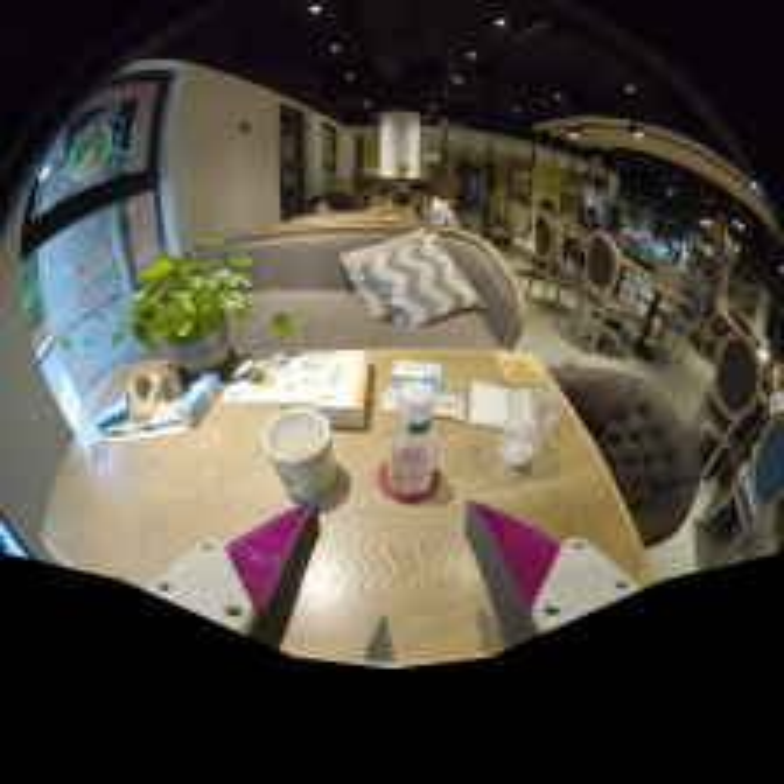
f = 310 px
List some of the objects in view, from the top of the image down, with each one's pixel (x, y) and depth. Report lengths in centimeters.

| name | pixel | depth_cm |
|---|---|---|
| wooden dining chair | [544, 264] | 263.8 |
| gray sofa | [302, 267] | 139.8 |
| wooden dining chair | [603, 267] | 174.7 |
| gray chevron pillow | [418, 281] | 120.4 |
| green potted plant | [187, 302] | 44.7 |
| yellow card | [516, 365] | 66.1 |
| white box | [404, 372] | 58.3 |
| white box | [341, 400] | 47.3 |
| white napkin | [488, 404] | 55.1 |
| clear glass cup | [533, 421] | 37.6 |
| white ceramic mug | [299, 446] | 41.0 |
| clear plastic bottle | [414, 446] | 33.9 |

